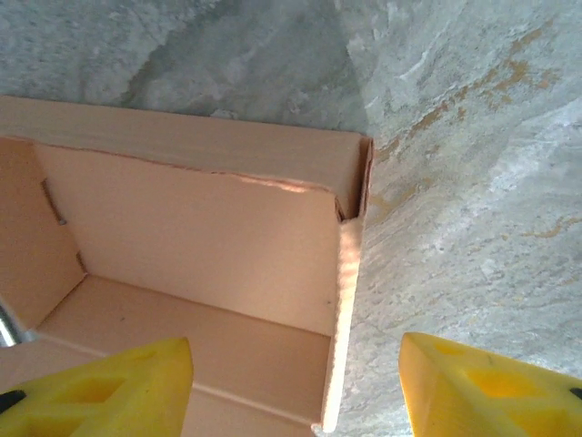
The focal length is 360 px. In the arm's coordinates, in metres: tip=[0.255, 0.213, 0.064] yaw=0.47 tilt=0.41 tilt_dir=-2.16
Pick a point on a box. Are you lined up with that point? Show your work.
Box: pixel (155, 225)
Spot straight below the gripper: (342, 238)
Gap right in the image ~ -0.085 m
Gap up in the image ~ -0.013 m, after correcting for the viewing angle (in raw pixels, the point is above the landing spot)
Image right, in the arm's axes = (cos(yaw), sin(yaw)) = (cos(0.47), sin(0.47)) = (0.892, 0.453)
Image up, in the arm's axes = (-sin(yaw), cos(yaw)) = (-0.453, 0.892)
Move = gap right * image right + gap up * image up = -0.085 * (0.892, 0.453) + (-0.013) * (-0.453, 0.892) = (-0.070, -0.050) m
Target = tip + move = (0.255, 0.213) + (-0.070, -0.050) = (0.185, 0.163) m
Distance to move = sqrt((-0.070)**2 + (-0.050)**2) = 0.086 m
Lined up (within 0.02 m)? 0.086 >= 0.02, so no
